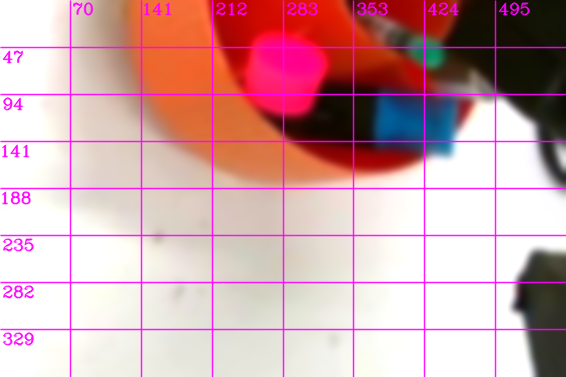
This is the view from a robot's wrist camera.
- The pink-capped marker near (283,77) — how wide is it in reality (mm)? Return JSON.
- {"result_mm": 26}
